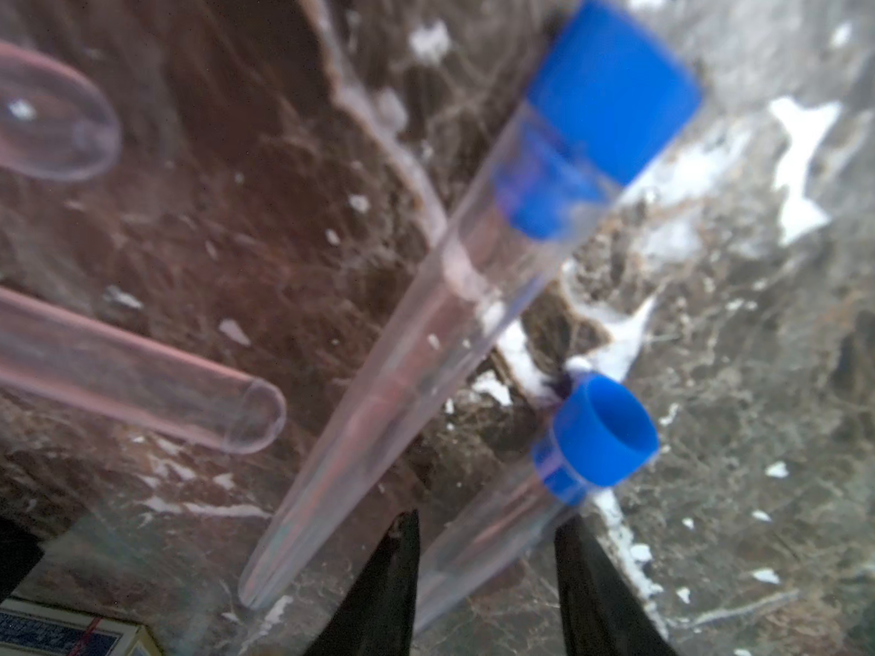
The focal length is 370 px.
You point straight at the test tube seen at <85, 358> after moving 7.9 centimeters left and 4.8 centimeters up.
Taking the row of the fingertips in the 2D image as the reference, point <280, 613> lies below it.
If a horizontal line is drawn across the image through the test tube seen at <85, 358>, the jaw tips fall below it.
